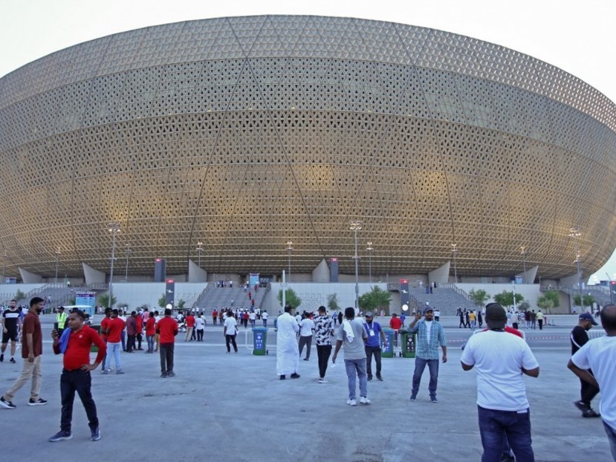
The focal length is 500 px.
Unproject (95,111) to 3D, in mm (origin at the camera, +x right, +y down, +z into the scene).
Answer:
(-18653, -10466, 43606)

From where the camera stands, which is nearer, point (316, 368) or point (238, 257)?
point (316, 368)

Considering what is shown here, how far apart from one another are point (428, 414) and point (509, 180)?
4392 centimetres

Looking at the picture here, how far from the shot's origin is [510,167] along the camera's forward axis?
4584 centimetres

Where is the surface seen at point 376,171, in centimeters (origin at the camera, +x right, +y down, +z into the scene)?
(578, -506, 4229)

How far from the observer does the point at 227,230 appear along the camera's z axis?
143 ft

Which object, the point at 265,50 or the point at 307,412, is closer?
the point at 307,412

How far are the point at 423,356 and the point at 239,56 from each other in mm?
38111

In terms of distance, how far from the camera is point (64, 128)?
44.6m

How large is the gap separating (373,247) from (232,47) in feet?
69.1

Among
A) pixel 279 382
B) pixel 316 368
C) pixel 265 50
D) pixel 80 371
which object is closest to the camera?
pixel 80 371

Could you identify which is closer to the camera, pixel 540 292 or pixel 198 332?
pixel 198 332

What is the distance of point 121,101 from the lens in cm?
4273

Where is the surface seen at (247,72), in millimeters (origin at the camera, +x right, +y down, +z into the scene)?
(-4972, -12939, 40666)

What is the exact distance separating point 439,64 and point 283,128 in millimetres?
14554

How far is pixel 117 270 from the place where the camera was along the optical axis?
162 ft

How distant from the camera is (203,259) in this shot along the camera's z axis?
4621cm

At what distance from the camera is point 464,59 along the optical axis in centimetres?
4388

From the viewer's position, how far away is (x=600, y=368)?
10.0 ft

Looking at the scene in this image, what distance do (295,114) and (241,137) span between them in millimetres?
4822

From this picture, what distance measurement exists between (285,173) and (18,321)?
31062 millimetres

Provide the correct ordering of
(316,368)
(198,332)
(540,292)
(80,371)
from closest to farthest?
(80,371) < (316,368) < (198,332) < (540,292)

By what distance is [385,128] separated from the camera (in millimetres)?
41575
